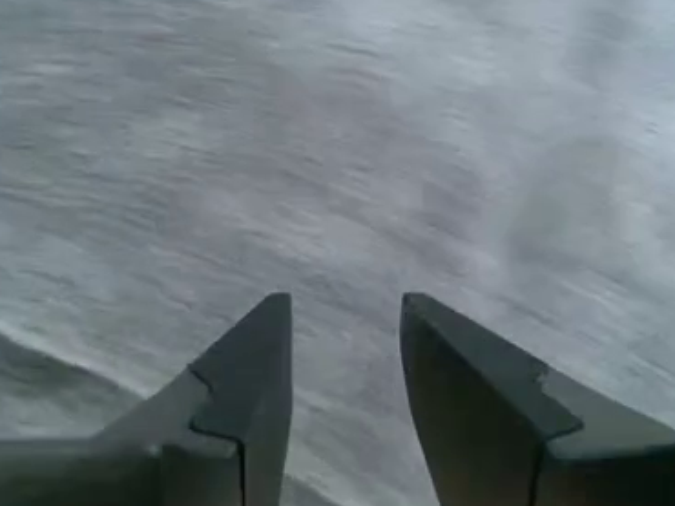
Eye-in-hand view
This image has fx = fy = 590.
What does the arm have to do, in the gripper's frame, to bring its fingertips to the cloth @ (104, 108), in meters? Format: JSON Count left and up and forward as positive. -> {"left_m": 0.068, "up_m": 0.028, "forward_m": 0.079}
